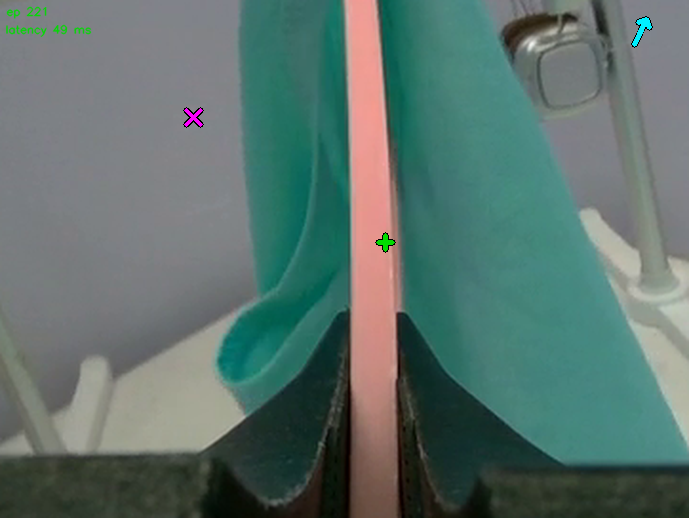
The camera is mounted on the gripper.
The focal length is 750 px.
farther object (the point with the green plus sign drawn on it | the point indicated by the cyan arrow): point indicated by the cyan arrow
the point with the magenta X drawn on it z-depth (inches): 34.7
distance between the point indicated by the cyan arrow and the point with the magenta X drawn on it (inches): 20.0
